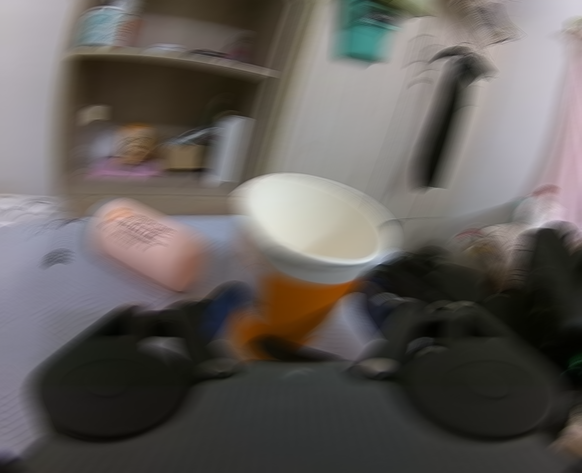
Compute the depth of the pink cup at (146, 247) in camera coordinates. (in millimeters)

~204 mm

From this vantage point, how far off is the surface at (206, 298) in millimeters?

~240 mm

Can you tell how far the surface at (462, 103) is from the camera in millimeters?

~655 mm

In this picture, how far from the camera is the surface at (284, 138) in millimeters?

~601 mm

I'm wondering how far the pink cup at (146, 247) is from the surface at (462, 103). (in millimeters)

~879 mm

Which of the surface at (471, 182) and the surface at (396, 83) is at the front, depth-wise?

the surface at (396, 83)

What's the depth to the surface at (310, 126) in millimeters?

~613 mm

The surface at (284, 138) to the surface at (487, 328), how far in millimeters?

~587 mm

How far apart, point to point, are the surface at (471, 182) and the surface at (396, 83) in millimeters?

~868 mm

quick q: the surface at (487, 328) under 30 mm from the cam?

no

